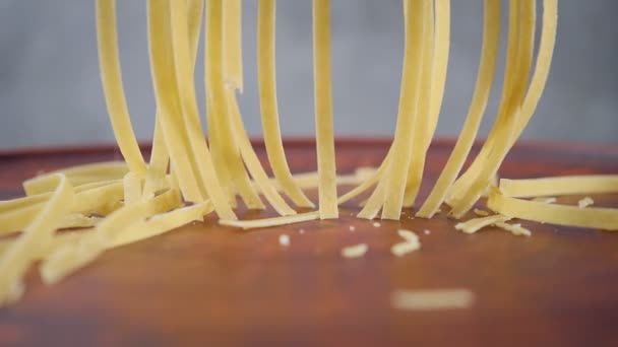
The scattered noodle piece near <270, 220> closer than 18 inches to the lens?
A) No
B) Yes
Answer: B
depth check: the pasta crumb near <432, 299> beyond point <159, 36>?
A) Yes
B) No
Answer: B
Give me the depth of the long flat noodle near <103, 236>.
A) 10 inches
B) 6 inches
C) 3 inches
D) 2 inches
Answer: A
